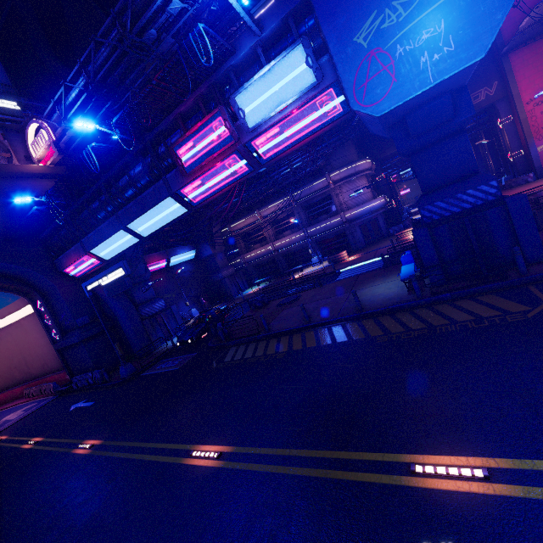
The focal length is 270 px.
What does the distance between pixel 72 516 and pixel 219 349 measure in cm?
993

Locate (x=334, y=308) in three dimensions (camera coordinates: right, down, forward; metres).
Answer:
(3.54, 2.06, 15.19)

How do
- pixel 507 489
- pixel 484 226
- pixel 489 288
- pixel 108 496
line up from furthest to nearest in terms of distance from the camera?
pixel 484 226 → pixel 489 288 → pixel 108 496 → pixel 507 489

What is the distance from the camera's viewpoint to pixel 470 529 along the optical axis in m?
3.95

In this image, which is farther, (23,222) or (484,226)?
(23,222)

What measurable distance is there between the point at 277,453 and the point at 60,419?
56.2 feet

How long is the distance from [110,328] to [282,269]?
2088 centimetres

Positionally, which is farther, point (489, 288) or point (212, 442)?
point (489, 288)

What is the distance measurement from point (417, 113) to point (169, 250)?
2856 centimetres

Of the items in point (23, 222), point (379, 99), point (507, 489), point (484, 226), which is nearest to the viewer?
point (507, 489)

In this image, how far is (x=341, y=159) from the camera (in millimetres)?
30281

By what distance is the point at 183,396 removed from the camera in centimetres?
1256

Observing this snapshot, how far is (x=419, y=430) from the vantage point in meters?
5.85

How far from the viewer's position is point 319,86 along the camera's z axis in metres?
10.4

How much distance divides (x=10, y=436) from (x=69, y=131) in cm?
2486

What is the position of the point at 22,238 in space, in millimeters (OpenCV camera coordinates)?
(-19275, -2528, 21016)

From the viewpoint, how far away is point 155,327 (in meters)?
25.4

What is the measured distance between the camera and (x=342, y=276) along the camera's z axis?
23.0m

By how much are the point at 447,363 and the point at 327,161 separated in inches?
1076

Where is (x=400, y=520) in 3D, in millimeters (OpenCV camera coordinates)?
(2090, 4049, 4414)

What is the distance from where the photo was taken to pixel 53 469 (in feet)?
35.9

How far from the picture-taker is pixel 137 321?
23891mm

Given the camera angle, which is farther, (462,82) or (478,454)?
(462,82)
